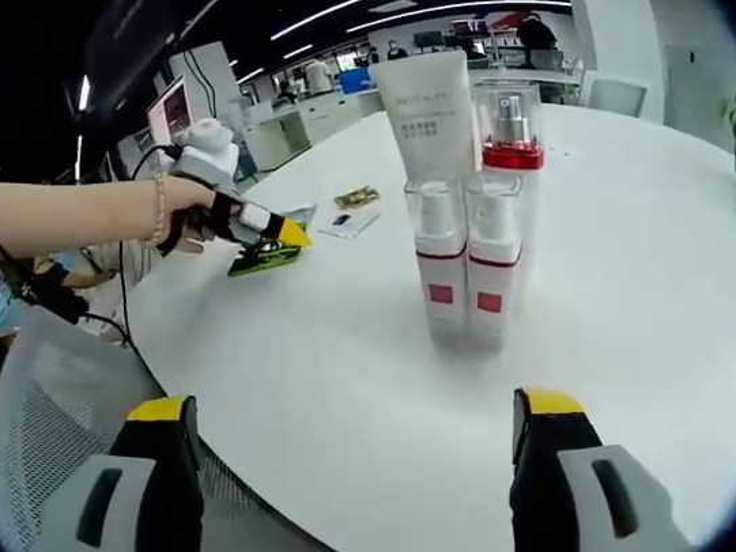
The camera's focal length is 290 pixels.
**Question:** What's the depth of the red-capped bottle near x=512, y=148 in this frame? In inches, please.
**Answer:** The red-capped bottle near x=512, y=148 sits about 5.4 inches away.

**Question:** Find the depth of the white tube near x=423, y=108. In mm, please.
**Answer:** 150 millimetres, roughly.

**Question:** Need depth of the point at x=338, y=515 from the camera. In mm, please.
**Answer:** Estimated at 128 millimetres.

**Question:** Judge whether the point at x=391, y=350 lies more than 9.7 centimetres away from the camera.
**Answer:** Yes

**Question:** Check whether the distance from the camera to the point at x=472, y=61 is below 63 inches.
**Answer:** No

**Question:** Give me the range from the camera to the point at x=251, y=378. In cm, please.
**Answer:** I'd say 22.7 centimetres.

